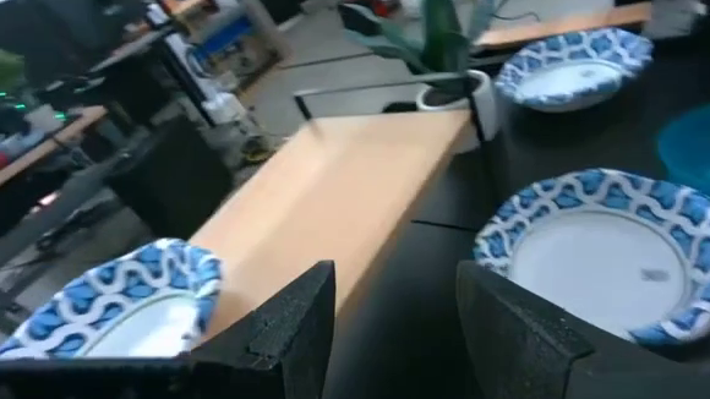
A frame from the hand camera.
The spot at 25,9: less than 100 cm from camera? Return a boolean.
False

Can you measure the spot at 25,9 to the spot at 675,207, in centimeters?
~361.5 cm

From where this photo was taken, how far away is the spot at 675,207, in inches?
It's about 12.5 in away.

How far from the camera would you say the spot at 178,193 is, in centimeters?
About 239.1 cm from the camera.

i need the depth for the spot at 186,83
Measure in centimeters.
Roughly 363.8 cm from the viewpoint.

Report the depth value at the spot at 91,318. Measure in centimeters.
Depth: 28.0 cm.

